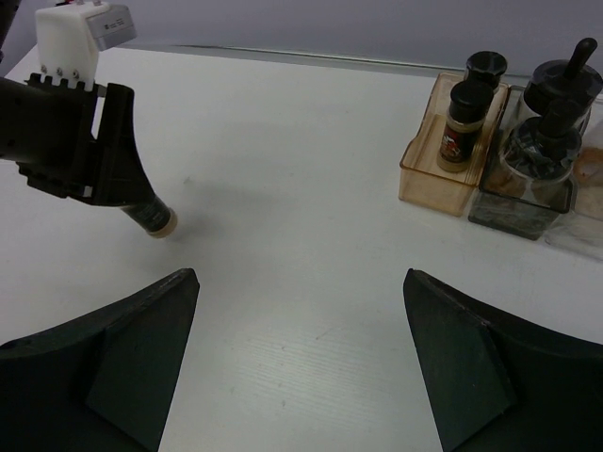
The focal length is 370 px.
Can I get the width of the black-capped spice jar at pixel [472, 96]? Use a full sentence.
The width across the black-capped spice jar at pixel [472, 96] works out to 0.038 m.
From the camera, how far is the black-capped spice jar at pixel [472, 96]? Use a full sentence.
Seen from the camera, the black-capped spice jar at pixel [472, 96] lies at a depth of 0.366 m.
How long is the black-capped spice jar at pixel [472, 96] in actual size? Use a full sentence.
The true length of the black-capped spice jar at pixel [472, 96], not its pixel size, is 0.107 m.
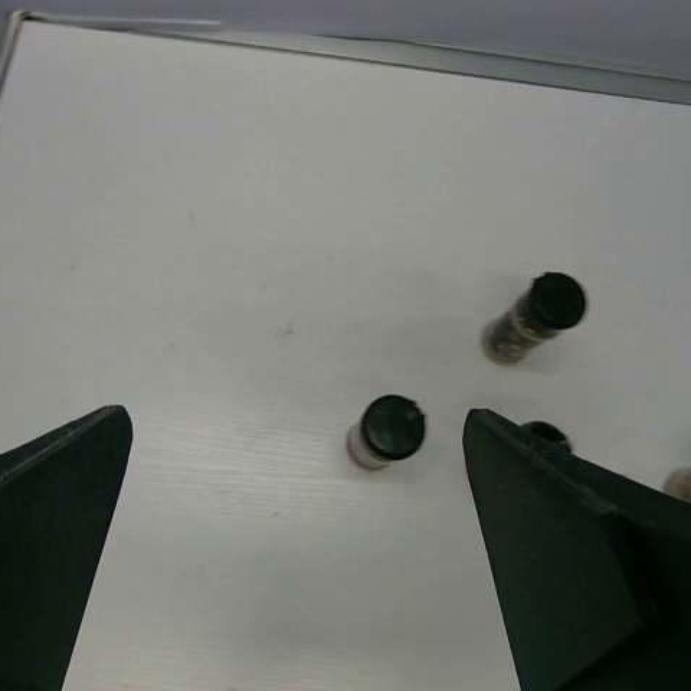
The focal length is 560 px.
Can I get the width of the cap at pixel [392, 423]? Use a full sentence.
The width across the cap at pixel [392, 423] works out to 0.038 m.
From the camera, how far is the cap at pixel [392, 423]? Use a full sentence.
Seen from the camera, the cap at pixel [392, 423] lies at a depth of 0.346 m.
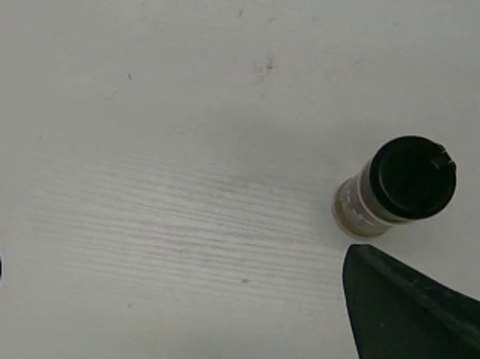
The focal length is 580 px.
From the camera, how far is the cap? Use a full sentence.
Seen from the camera, the cap lies at a depth of 0.273 m.
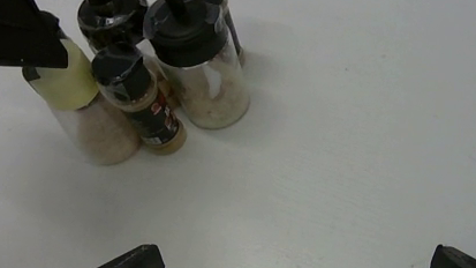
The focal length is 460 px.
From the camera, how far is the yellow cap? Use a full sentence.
Seen from the camera, the yellow cap lies at a depth of 0.342 m.
